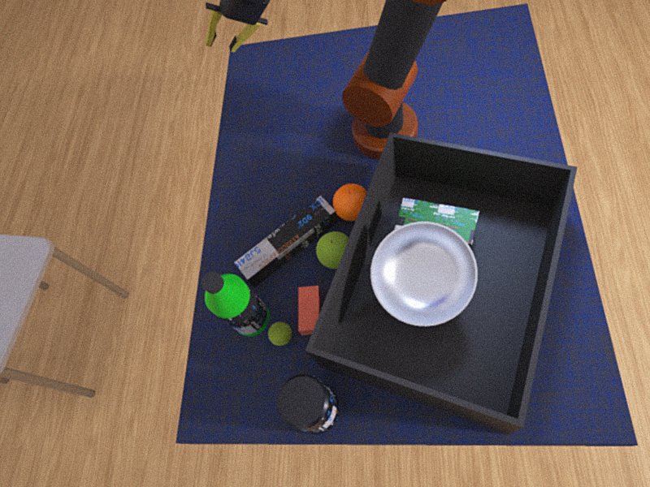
Q: How far is the can at x=308, y=404 from where the picture was taken (centimeters)?
A: 66.2 cm
Q: Out of the box at x=287, y=241 and the point at x=518, y=375, which one is the farther away?
A: the box at x=287, y=241
Q: depth from camera for the bowl at x=424, y=273
[centimeters]
A: 76.9 cm
Q: What's the camera's distance to the point at x=2, y=269 (centimeters)?
A: 147.0 cm
